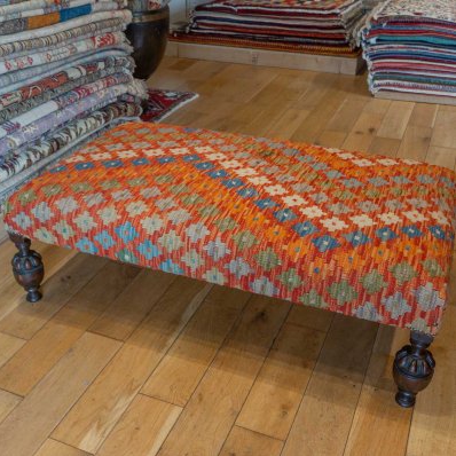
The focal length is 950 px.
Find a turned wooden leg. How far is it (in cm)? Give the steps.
Location: (413, 368)
Opposite edges: (403, 406), (422, 333)
Span in the image = sqrt((422 - 403)^2 + (406 - 333)^2) = 75 px
Actual span: about 18.4 cm
Distance from the camera = focal length * actual span / span in the image = 950 * 18.4 / 75 = 233.1 cm
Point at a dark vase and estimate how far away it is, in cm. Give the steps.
Location: (148, 39)
Opposite edges: (142, 78), (152, 10)
Span in the image = sqrt((152 - 142)^2 + (78 - 10)^2) = 69 px
Actual span: about 28.1 cm
Distance from the camera = focal length * actual span / span in the image = 950 * 28.1 / 69 = 386.9 cm
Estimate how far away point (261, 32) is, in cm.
476.2
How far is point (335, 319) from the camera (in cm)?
267.2
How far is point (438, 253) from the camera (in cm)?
229.7
